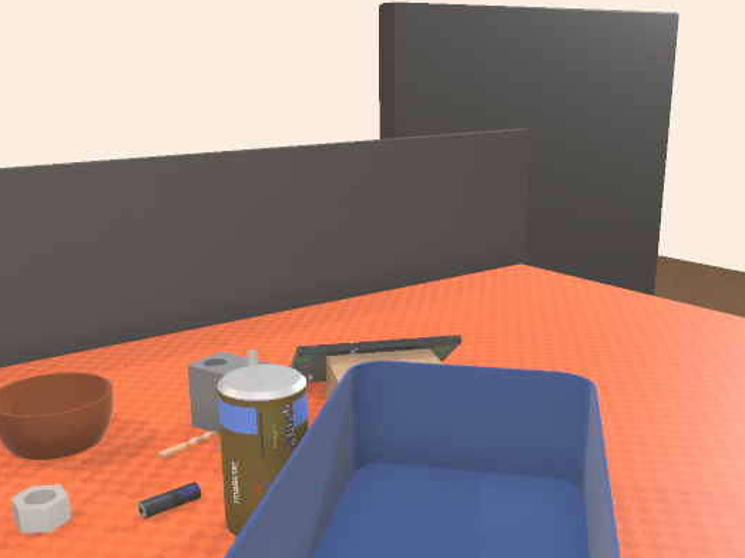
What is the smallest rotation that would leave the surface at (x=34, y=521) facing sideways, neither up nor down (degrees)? 0°.
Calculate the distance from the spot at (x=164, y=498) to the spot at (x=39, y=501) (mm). 101 mm.
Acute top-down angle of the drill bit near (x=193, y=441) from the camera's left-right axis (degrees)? 50°.
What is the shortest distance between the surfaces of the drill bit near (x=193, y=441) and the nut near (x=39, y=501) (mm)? 105 mm.
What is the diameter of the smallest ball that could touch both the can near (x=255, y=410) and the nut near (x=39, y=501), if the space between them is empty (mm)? 125 mm.
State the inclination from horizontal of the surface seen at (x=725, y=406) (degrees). 0°.
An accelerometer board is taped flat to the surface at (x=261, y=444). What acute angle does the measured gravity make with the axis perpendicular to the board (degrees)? 90°.
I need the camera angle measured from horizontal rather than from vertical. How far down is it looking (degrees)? 14°.
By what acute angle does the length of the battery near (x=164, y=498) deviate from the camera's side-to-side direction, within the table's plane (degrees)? 42°.
